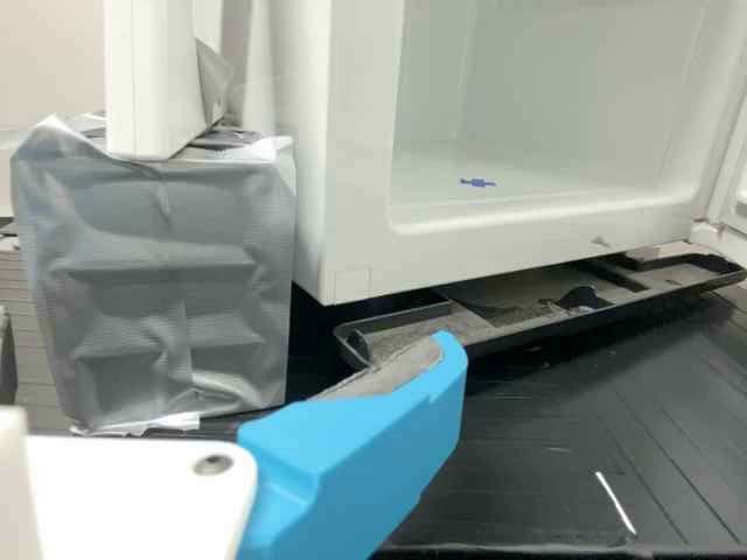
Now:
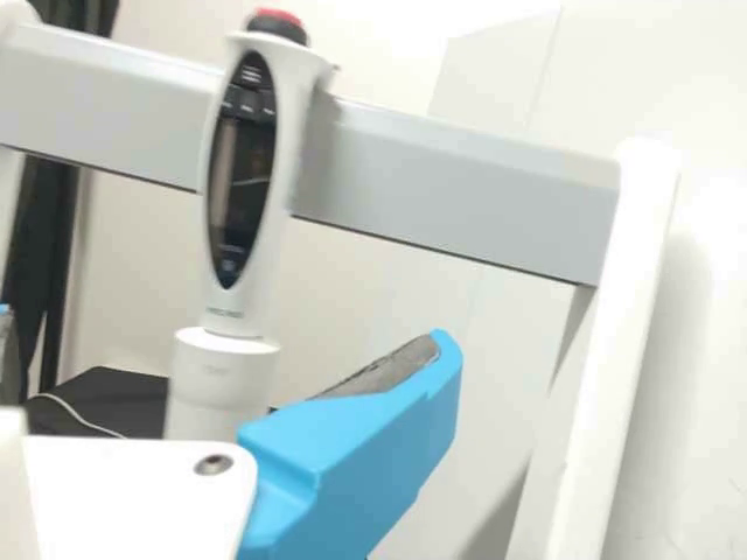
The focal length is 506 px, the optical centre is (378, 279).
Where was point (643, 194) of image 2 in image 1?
out of view
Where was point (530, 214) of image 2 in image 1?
out of view
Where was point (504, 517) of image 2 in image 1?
out of view
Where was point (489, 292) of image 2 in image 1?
out of view
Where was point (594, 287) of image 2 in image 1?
out of view
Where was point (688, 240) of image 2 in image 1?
out of view
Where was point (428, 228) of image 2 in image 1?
out of view
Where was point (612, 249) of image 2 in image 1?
out of view
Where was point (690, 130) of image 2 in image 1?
out of view
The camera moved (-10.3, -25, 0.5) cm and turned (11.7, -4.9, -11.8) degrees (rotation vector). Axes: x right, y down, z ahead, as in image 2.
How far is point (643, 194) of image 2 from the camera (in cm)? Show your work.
Same point in image 1: out of view, so can't triangulate
Depth by eye ≈ 19.6 cm
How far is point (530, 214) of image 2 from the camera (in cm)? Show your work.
Same point in image 1: out of view, so can't triangulate
Depth by eye ≈ 19.9 cm
